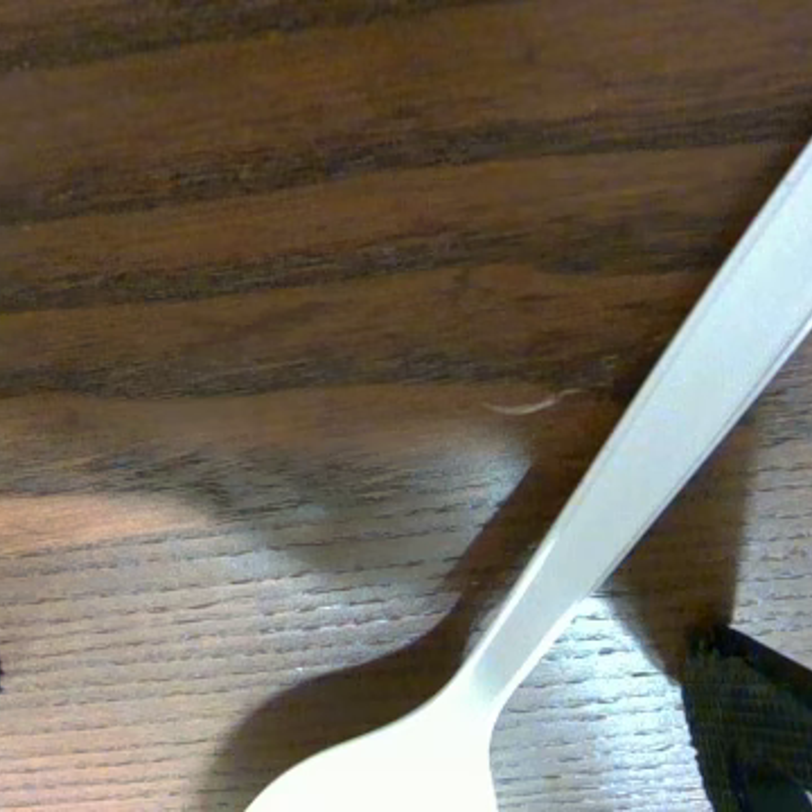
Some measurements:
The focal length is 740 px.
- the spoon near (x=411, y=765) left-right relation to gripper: right
